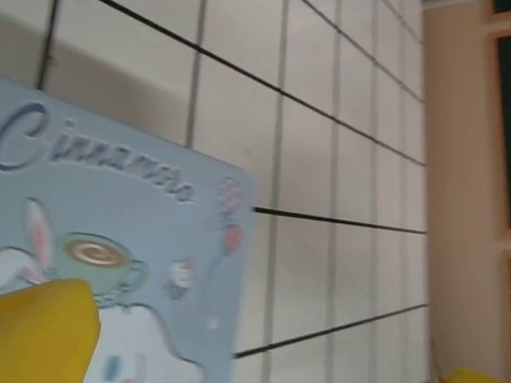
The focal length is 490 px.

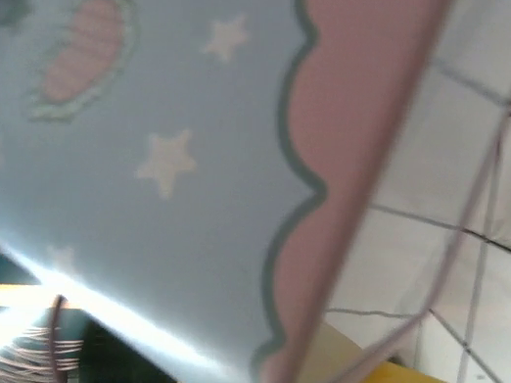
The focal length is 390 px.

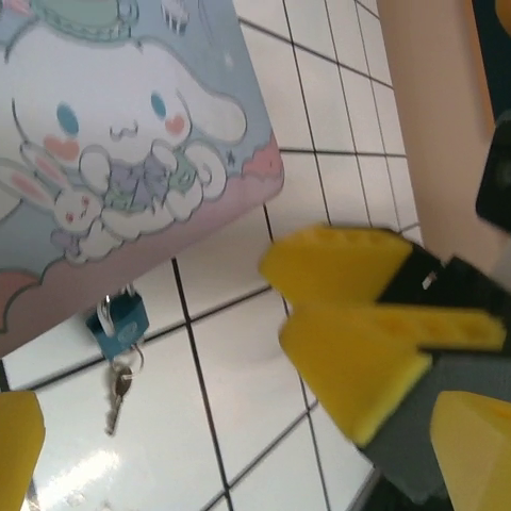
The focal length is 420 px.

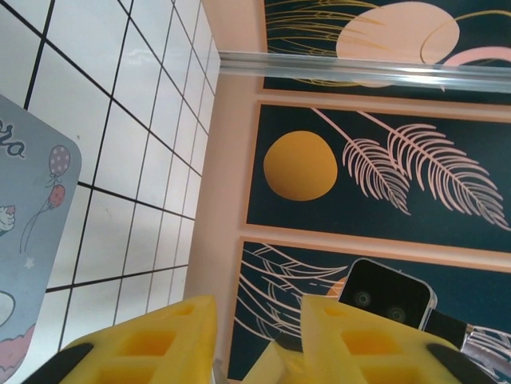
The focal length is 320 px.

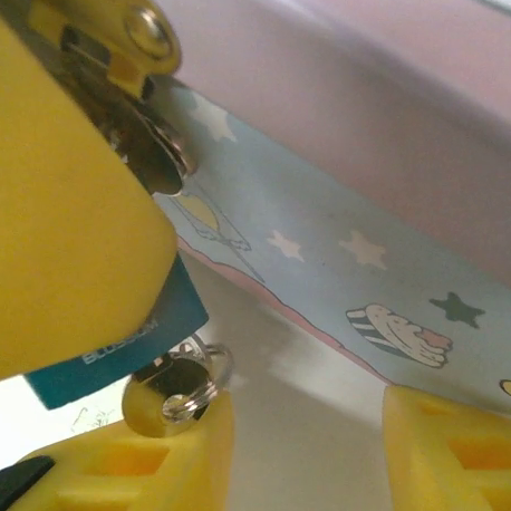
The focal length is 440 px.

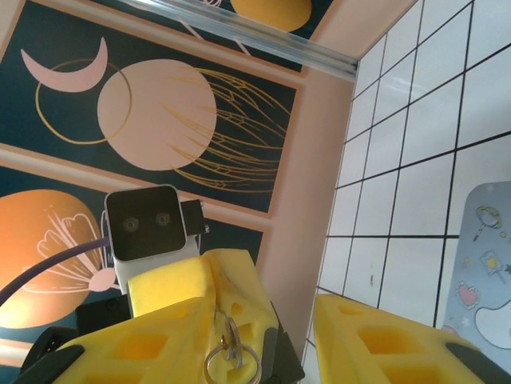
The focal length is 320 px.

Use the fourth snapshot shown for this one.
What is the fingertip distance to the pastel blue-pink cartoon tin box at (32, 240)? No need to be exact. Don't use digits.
One hundred thirty-three millimetres

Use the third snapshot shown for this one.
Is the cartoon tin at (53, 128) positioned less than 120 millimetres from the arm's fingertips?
Yes

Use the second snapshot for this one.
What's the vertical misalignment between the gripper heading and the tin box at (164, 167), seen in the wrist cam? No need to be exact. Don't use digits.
Fifty-one millimetres up

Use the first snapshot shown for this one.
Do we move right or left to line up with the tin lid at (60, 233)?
Left

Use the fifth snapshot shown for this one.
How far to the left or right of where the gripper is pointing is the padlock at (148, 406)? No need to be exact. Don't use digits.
Twenty-five millimetres left

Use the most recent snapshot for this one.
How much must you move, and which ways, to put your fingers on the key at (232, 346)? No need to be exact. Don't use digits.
Ten millimetres left, twenty-two millimetres down, five millimetres forward

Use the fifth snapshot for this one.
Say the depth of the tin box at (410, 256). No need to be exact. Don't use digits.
Fifty-two millimetres

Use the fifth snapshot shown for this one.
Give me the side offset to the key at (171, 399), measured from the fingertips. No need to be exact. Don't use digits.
Twenty-two millimetres left

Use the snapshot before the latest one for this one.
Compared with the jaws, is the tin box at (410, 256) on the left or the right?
Right

